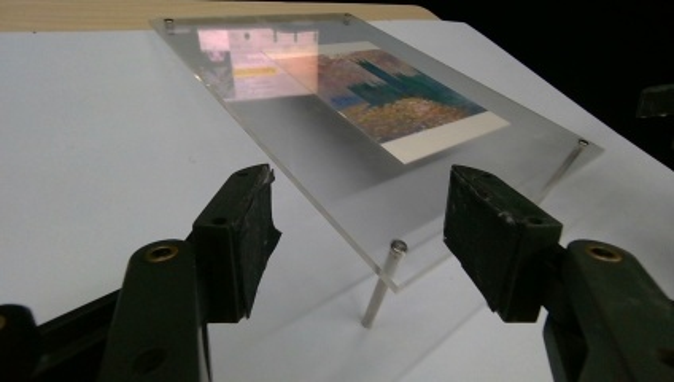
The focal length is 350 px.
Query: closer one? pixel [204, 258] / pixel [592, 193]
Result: pixel [204, 258]
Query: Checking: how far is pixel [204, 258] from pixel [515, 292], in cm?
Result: 7 centimeters
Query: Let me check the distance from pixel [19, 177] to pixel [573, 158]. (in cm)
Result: 37 centimeters
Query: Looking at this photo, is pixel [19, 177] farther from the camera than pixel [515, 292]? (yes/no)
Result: yes
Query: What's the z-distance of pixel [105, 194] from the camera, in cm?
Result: 20 centimeters
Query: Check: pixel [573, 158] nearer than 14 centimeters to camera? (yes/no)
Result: no
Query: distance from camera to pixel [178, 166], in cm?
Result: 23 centimeters
